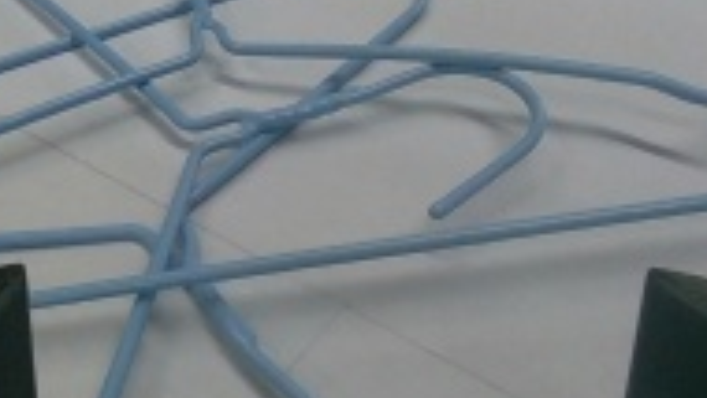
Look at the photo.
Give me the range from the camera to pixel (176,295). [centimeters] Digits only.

20.6

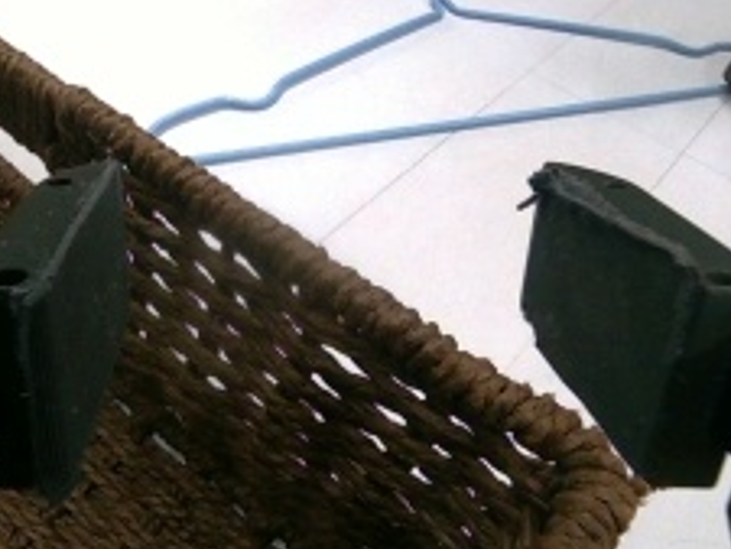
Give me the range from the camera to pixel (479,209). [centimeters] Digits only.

33.2

